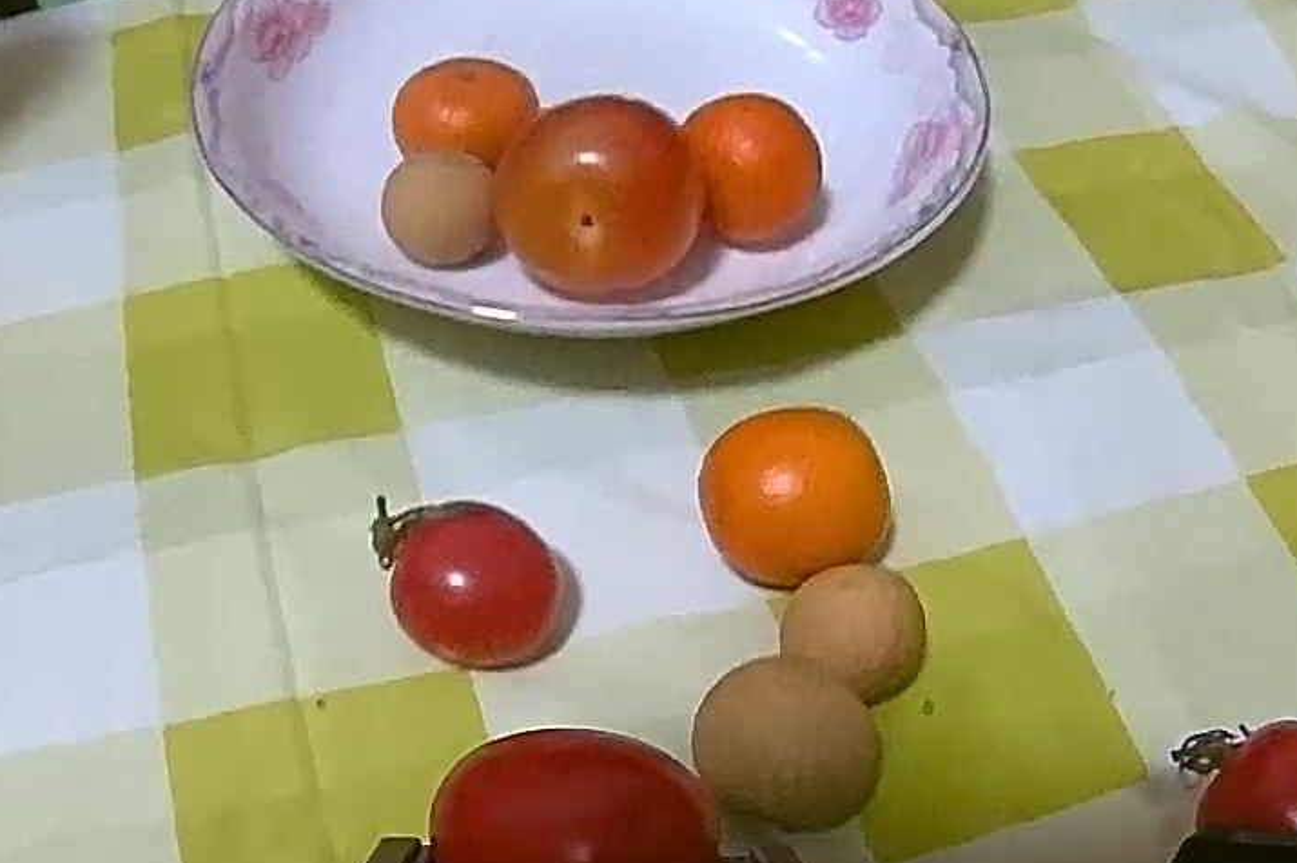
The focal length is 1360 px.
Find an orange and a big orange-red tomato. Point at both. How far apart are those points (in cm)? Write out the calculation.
Orange: at (795, 494), depth ≈ 23.5 cm
Big orange-red tomato: at (599, 194), depth ≈ 25.8 cm
Difference across the image ≈ 6.9 cm
Depth difference = 25.8 - 23.5 = 2.3 cm
Straight-line distance = sqrt(difference across the image^2 + depth difference^2) = sqrt(6.9^2 + 2.3^2) = 7.3 cm
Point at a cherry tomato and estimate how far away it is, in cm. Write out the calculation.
Location: (476, 582)
Edges: (389, 586), (577, 586)
Size in the image = 577 - 389 = 188 px
Actual size ≈ 3.3 cm
Depth = focal length * actual size / size in the image = 1360 * 3.3 / 188 = 23.9 cm
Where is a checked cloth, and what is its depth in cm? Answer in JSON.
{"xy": [19, 499], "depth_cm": 25.8}
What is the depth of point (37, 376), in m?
0.28
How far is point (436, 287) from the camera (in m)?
0.26
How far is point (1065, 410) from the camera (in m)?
0.28
